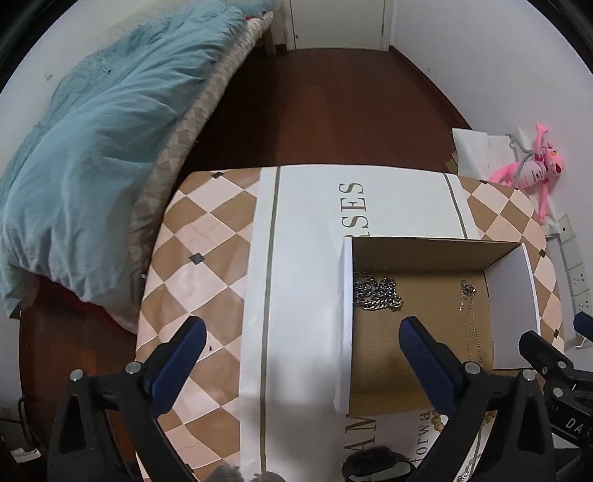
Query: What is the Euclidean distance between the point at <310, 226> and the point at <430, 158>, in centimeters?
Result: 93 centimeters or so.
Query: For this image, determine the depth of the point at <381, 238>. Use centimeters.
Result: Approximately 16 centimeters.
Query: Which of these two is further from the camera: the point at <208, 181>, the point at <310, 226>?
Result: The point at <208, 181>, by depth.
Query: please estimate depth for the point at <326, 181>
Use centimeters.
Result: That's 28 centimeters.
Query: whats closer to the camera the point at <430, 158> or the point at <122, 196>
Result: I'd say the point at <122, 196>.
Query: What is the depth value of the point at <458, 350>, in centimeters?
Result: That's 17 centimeters.
